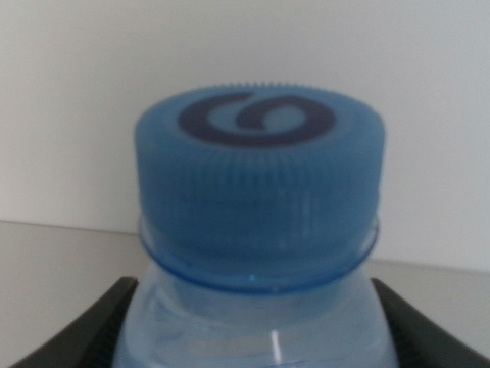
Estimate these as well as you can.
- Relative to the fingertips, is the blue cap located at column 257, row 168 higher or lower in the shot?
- Higher
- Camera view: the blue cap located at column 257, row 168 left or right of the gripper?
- Right
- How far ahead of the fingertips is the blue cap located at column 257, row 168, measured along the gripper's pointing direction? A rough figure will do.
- About 0.23 m
